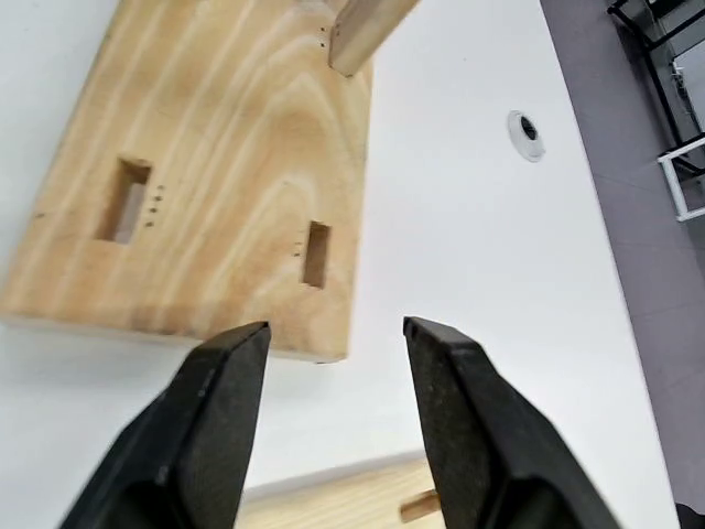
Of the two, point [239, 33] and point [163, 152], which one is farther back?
Point [239, 33].
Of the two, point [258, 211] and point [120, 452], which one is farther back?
Point [258, 211].
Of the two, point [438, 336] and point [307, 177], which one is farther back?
Point [307, 177].
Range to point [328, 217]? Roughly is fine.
~16cm.
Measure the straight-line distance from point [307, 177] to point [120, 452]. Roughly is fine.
~13cm.
